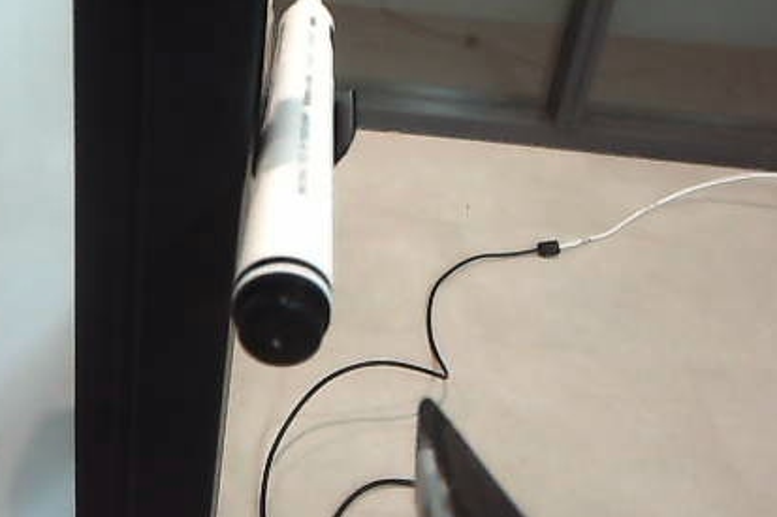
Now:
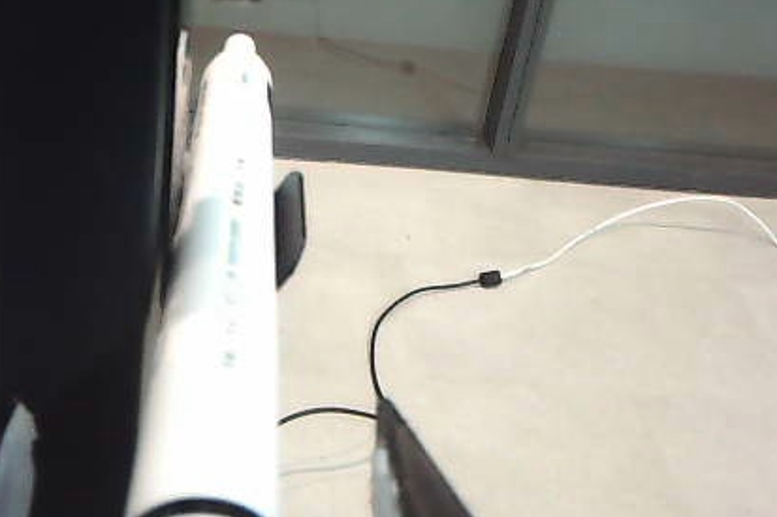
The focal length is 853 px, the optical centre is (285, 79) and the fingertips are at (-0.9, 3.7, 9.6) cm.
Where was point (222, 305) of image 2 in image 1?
[296, 162]
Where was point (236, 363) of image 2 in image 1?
[305, 193]
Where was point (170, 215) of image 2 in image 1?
[260, 109]
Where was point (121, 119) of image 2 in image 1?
[230, 35]
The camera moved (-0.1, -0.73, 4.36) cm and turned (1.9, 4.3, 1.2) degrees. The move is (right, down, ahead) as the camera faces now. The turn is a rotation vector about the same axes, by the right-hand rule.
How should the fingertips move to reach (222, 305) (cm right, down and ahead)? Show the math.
Match in image 1: (296, 162)
Lens distortion: small
Without the rotation = (296, 162) rotated by (-1.9, -4.3, -1.2) degrees = (234, 191)
Disparity in y = 191 - 305 = -114 px
Pixels from centre = 191 - 79 = 112 px
Depth = (focal length * move down - pixels from centre * move ahead) / disparity = (853 * (-0.73) - 112 * 4.36) / (-114) = (-622.69 - 488.32) / (-114) = -1111.01 / (-114) = 9.7 cm
Right of the camera = (x - centre x) * depth / focal length = (222 - 285) * 9.7 / 853 = -0.7 cm
Down from the camera = (y - centre y) * depth / focal length = (305 - 79) * 9.7 / 853 = 2.6 cm
Offset = (right, down, depth) - fingertips = (-0.7, 2.6, 9.7) - (-0.9, 3.7, 9.6) = (0.2, -1.1, 0.1) cm
Between the fingers? maybe
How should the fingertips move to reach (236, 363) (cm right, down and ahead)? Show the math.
Match in image 1: (305, 193)
Lens distortion: small
Without the rotation = (305, 193) rotated by (-1.9, -4.3, -1.2) degrees = (244, 222)
Disparity in y = 222 - 363 = -141 px
Pixels from centre = 222 - 79 = 143 px
Depth = (focal length * move down - pixels from centre * move ahead) / disparity = (853 * (-0.73) - 143 * 4.36) / (-141) = (-622.69 - 623.48) / (-141) = -1246.17 / (-141) = 8.8 cm
Right of the camera = (x - centre x) * depth / focal length = (236 - 285) * 8.8 / 853 = -0.5 cm
Down from the camera = (y - centre y) * depth / focal length = (363 - 79) * 8.8 / 853 = 2.9 cm
Offset = (right, down, depth) - fingertips = (-0.5, 2.9, 8.8) - (-0.9, 3.7, 9.6) = (0.4, -0.8, -0.8) cm
Between the fingers? maybe
